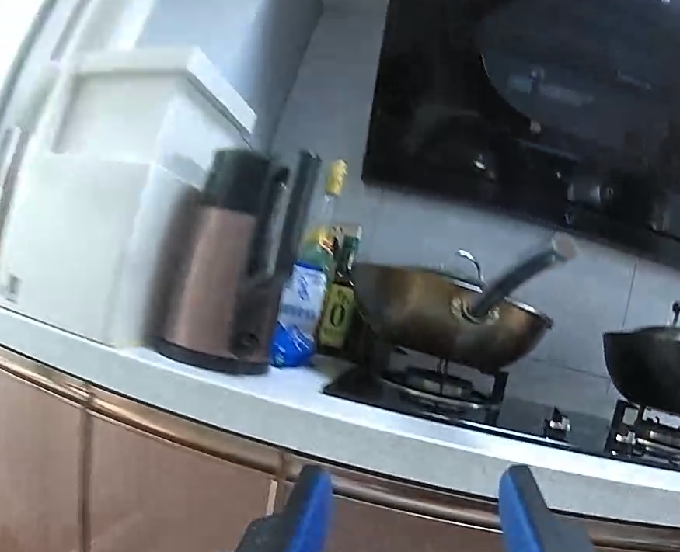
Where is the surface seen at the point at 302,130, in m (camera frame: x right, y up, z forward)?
(-0.096, 0.349, 1.110)

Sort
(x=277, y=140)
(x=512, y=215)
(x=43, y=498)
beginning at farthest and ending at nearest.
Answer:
(x=277, y=140)
(x=512, y=215)
(x=43, y=498)

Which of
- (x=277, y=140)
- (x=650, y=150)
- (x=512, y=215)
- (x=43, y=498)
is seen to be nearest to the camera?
(x=43, y=498)

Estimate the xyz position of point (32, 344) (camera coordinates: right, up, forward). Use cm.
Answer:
(-40.4, -6.9, 52.4)

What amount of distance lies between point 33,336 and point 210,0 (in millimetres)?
703

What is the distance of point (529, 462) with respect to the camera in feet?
1.350

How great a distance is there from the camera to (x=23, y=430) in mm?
526

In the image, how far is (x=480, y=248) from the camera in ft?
3.322

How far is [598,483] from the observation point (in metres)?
0.391

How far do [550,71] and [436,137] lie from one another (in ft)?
0.952

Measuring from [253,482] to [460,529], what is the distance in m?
0.220

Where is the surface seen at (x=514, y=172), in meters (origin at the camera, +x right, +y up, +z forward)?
(0.351, 0.222, 0.926)

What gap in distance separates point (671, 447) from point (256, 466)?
628mm

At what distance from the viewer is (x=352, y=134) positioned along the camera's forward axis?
1088 mm

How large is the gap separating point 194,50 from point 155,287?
29.8cm

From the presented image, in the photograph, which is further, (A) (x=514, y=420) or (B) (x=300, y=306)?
(B) (x=300, y=306)

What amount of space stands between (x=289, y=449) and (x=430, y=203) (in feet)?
2.359

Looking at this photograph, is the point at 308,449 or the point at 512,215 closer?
the point at 308,449

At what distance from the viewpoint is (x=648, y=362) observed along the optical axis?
595mm

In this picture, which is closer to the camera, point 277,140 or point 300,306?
point 300,306

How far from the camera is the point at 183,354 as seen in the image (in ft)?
1.748

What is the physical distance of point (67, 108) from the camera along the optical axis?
0.578 m

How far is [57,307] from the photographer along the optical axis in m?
0.526
